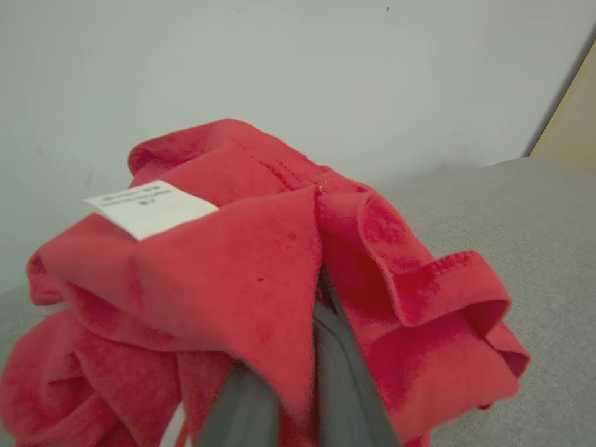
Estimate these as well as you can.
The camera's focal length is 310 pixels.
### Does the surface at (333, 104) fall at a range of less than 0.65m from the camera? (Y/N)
Y

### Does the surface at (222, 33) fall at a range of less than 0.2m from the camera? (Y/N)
N

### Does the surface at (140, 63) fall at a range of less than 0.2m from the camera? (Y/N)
N

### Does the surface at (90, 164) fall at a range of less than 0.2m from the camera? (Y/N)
N

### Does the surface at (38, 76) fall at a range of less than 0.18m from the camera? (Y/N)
N

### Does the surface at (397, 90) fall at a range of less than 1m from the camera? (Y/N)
Y

